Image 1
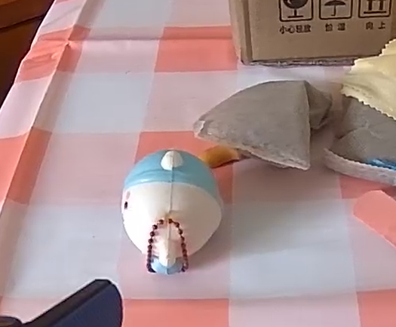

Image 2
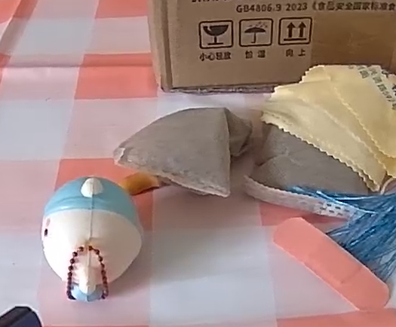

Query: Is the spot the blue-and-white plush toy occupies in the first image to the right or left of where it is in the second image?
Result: right
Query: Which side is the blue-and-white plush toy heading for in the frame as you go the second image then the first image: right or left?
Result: right
